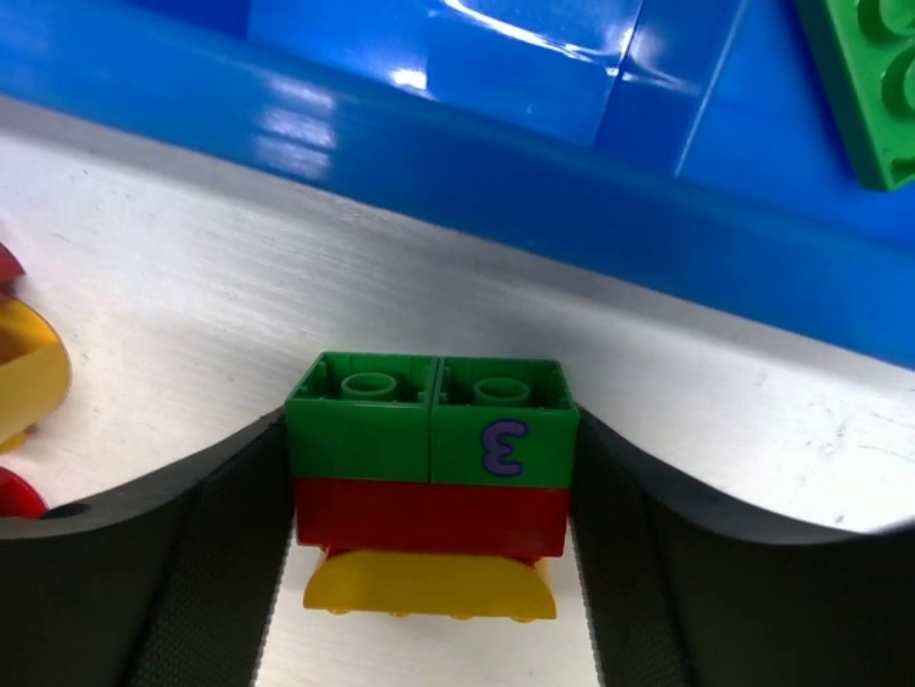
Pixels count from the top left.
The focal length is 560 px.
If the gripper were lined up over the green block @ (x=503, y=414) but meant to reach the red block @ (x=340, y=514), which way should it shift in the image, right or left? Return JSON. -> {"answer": "left"}
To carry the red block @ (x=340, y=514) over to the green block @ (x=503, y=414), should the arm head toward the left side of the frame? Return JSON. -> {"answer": "no"}
